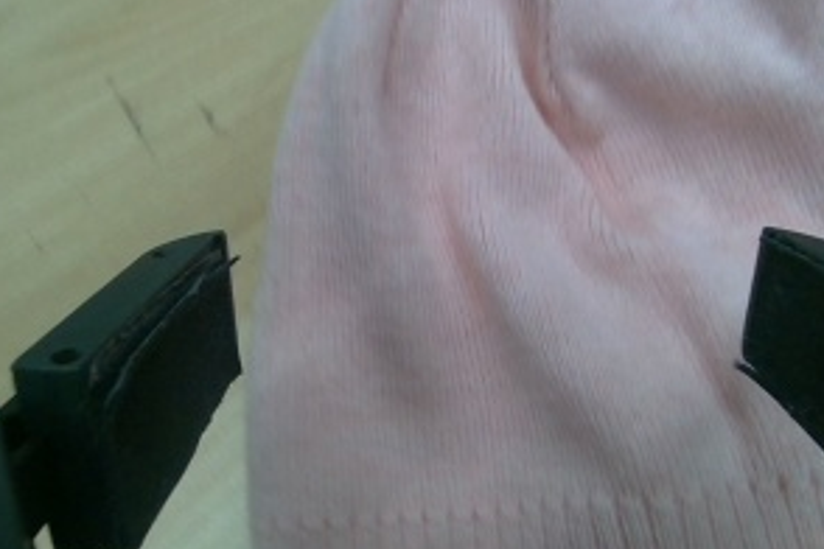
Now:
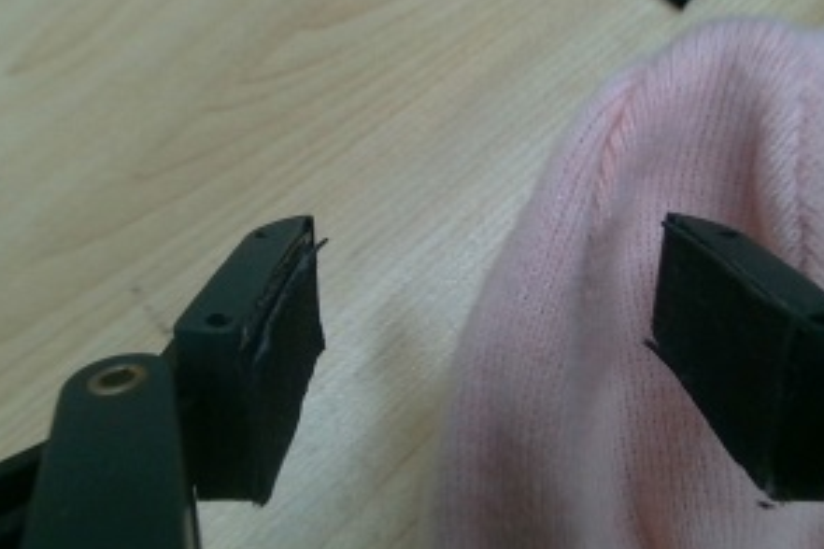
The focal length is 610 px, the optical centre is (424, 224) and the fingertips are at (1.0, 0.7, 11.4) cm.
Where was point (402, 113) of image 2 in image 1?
out of view
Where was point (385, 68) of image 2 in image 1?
out of view
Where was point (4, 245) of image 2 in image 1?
[20, 48]
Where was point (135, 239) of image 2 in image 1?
[117, 48]
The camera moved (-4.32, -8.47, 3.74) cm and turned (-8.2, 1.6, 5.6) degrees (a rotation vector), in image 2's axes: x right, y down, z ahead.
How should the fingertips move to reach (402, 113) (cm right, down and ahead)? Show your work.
In image 1: out of view, so can't triangulate
Depth by eye ≈ 16.5 cm
Right of the camera = (x - centre x) * depth / focal length = (402 - 424) * 16.5 / 610 = -0.6 cm
Down from the camera = (y - centre y) * depth / focal length = (113 - 224) * 16.5 / 610 = -3.0 cm
Offset = (right, down, depth) - fingertips = (-0.6, -3.0, 16.5) - (1.0, 0.7, 11.4) = (-1.6, -3.7, 5.1) cm
Is that point where the fingertips would close? no
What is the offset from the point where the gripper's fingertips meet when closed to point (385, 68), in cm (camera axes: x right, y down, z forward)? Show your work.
In image 1: out of view, so can't triangulate
Depth by eye ≈ 16.9 cm
Right of the camera = (x - centre x) * depth / focal length = (385 - 424) * 16.9 / 610 = -1.1 cm
Down from the camera = (y - centre y) * depth / focal length = (68 - 224) * 16.9 / 610 = -4.3 cm
Offset = (right, down, depth) - fingertips = (-1.1, -4.3, 16.9) - (1.0, 0.7, 11.4) = (-2.1, -5.0, 5.5) cm
Is that point where the fingertips would close? no
